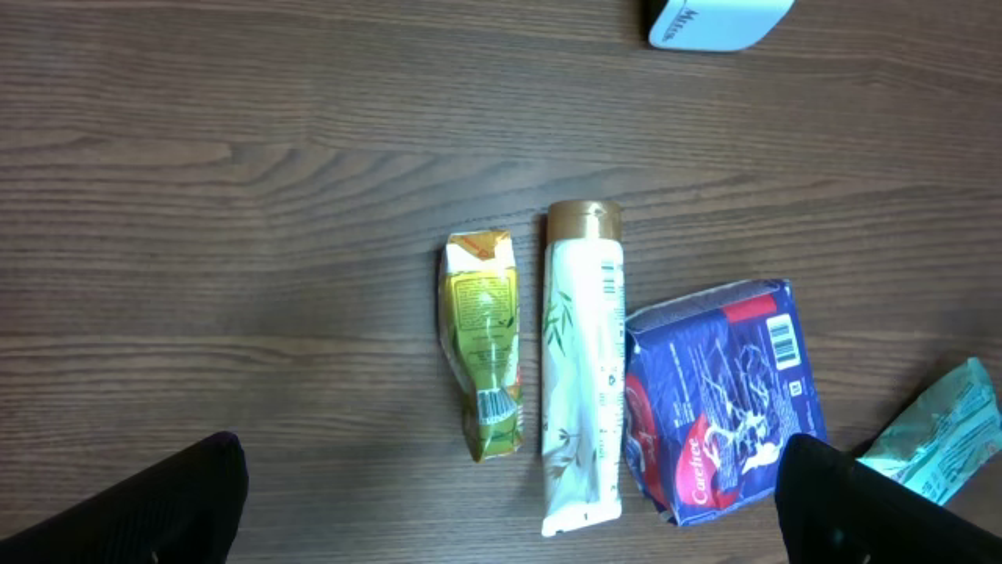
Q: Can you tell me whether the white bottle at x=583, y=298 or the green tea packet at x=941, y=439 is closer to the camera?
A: The white bottle
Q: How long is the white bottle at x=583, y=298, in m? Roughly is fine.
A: 0.19 m
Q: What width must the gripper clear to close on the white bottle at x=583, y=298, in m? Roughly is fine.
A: 0.05 m
